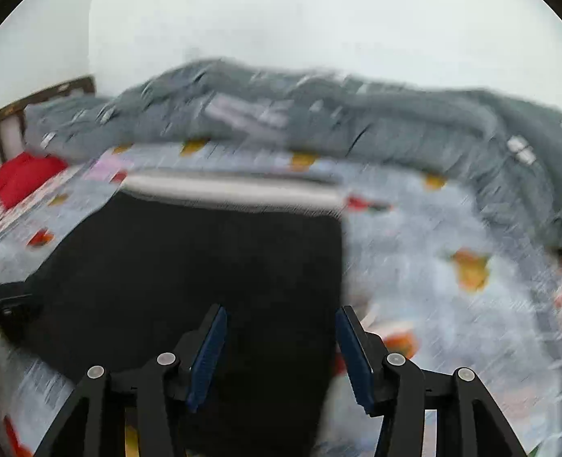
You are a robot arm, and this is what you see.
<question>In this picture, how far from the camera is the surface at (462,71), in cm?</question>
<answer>48.8 centimeters or so.</answer>
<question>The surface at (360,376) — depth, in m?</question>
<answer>I'd say 0.070 meters.</answer>
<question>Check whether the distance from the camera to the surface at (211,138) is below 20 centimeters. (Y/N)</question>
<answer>N</answer>
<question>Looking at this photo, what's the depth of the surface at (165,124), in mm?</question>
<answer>Roughly 527 millimeters from the viewpoint.</answer>
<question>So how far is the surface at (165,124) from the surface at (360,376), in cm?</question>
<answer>My estimate is 63.0 centimeters.</answer>
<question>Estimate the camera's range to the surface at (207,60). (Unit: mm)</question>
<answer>Close to 502 millimeters.</answer>
